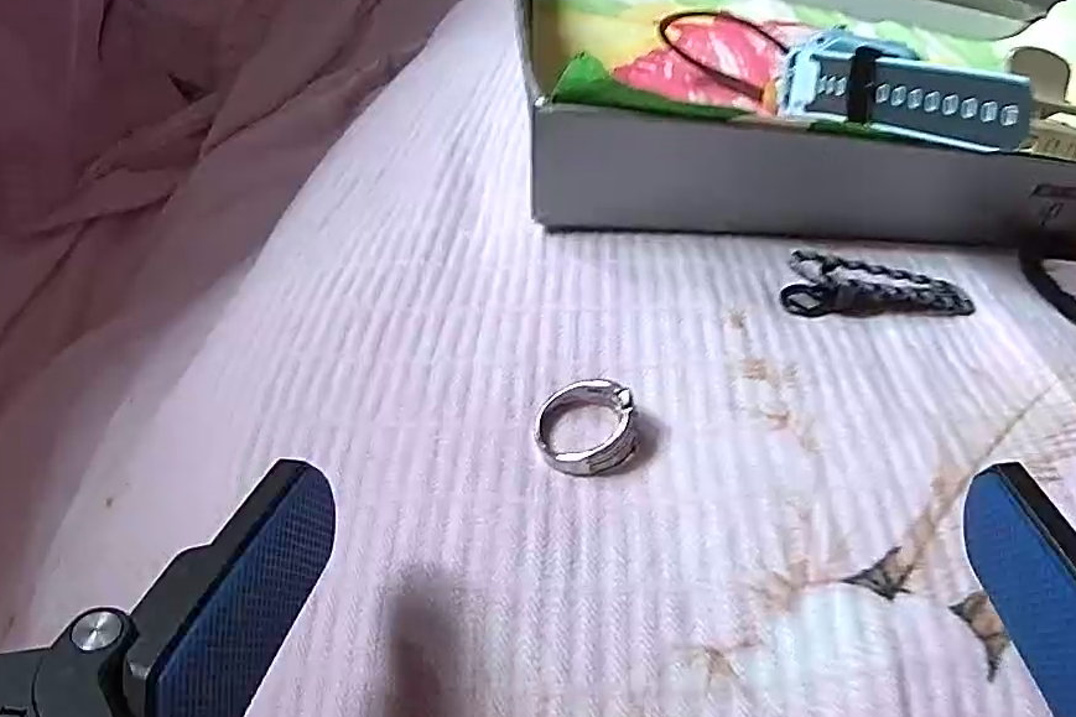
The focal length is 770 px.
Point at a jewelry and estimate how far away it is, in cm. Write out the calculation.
Location: (583, 395)
Endpoints: (535, 427), (637, 427)
Apparent size = 637 - 535 = 102 px
Actual size ≈ 2.1 cm
Depth = focal length · actual size / apparent size = 770 · 2.1 / 102 = 15.9 cm
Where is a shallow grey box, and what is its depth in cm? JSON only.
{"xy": [603, 166], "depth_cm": 19.5}
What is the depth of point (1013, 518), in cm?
9.2
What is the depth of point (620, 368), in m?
0.163
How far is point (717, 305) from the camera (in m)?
0.182
